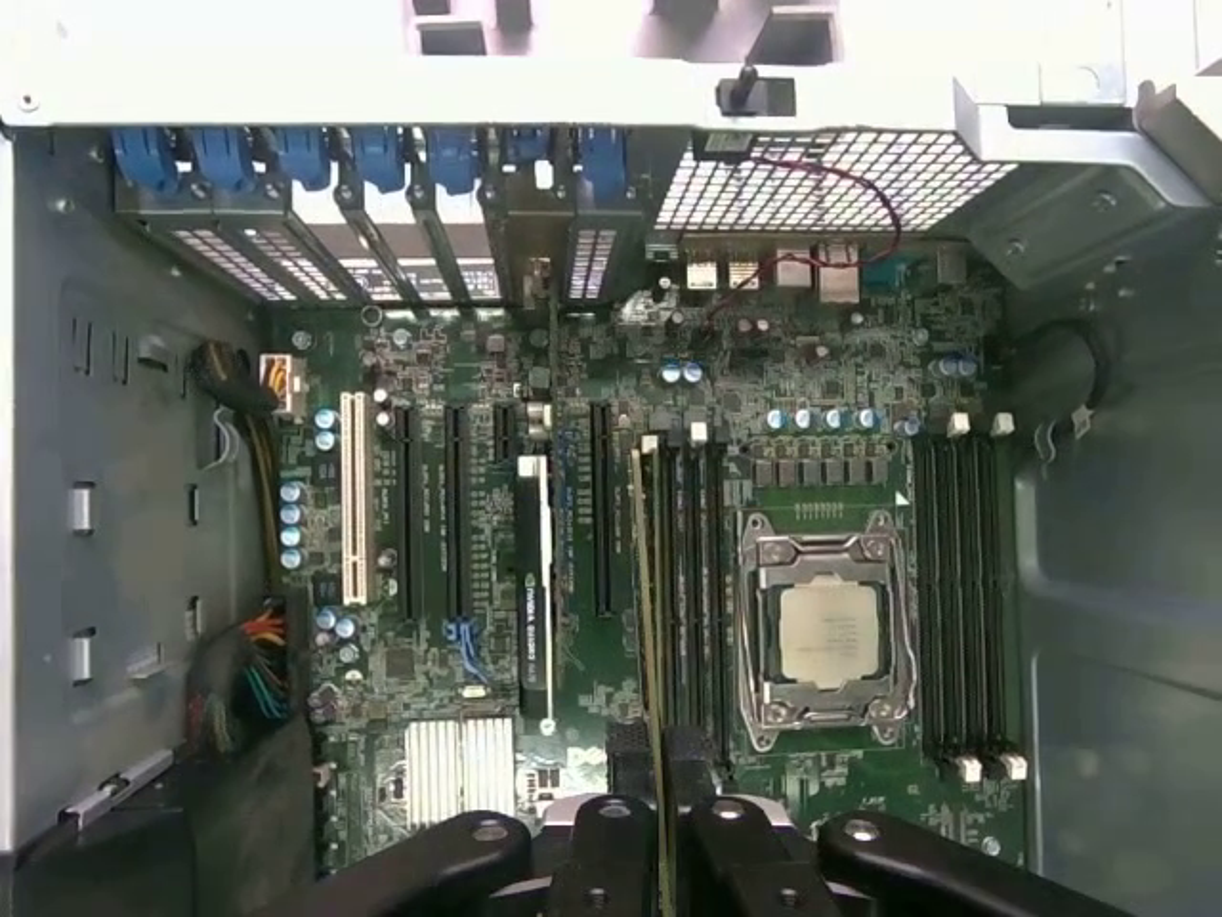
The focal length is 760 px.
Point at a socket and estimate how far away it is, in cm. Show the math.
Location: (825, 640)
Endpoints: (820, 536), (829, 727)
Apparent size = √((829 - 820)² + (727 - 536)²) = 191 px
True size ≈ 8.2 cm
Depth = focal length × true size / apparent size = 760 × 8.2 / 191 = 32.6 cm
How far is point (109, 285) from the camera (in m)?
0.208
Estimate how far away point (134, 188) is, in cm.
20.9
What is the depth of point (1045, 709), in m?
0.326
